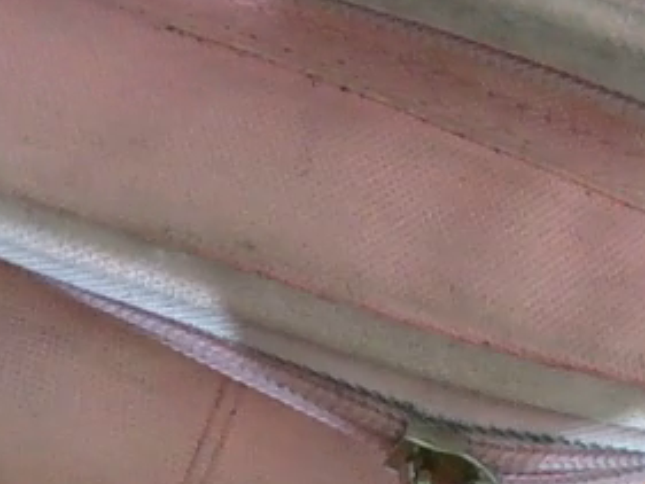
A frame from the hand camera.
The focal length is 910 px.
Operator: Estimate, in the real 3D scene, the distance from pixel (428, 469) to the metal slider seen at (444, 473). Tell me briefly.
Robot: I'd say 0.2 cm.
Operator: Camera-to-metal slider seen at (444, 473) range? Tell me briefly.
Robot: Somewhere near 11.0 cm.
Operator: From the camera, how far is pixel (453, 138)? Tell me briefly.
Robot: I'd estimate 11.3 cm.
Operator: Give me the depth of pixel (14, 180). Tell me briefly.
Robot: Roughly 10.7 cm from the viewpoint.
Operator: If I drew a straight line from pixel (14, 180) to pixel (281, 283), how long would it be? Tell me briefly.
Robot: Close to 3.3 cm.
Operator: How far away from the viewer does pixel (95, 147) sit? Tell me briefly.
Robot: Approximately 10.9 cm.
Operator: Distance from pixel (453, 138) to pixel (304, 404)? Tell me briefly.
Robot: About 3.8 cm.
